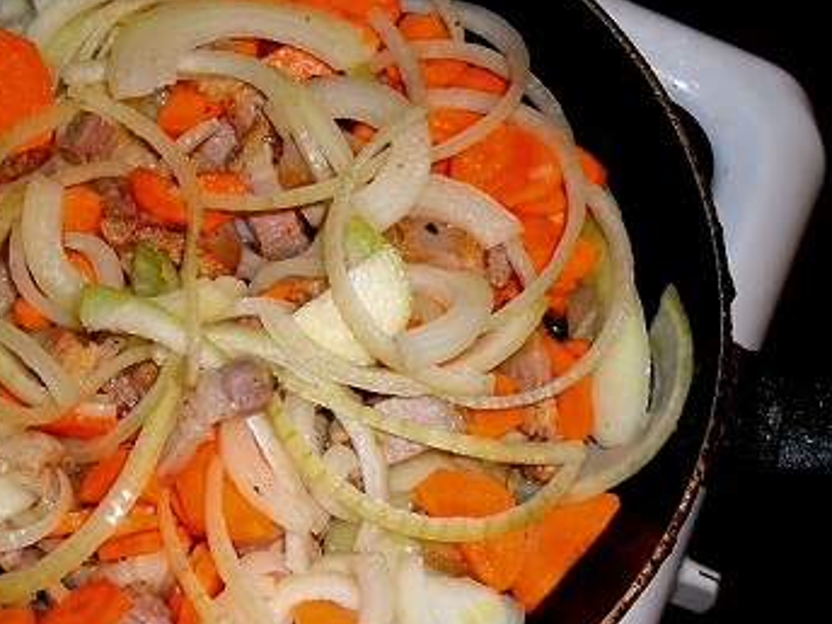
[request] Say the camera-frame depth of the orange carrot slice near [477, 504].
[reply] 482 millimetres.
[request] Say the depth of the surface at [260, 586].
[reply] 475 millimetres.
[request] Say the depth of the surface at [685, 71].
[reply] 554 millimetres.
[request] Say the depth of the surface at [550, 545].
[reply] 490 millimetres.
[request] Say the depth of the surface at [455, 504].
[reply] 484 millimetres.
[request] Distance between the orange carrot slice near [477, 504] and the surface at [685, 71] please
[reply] 151 millimetres.
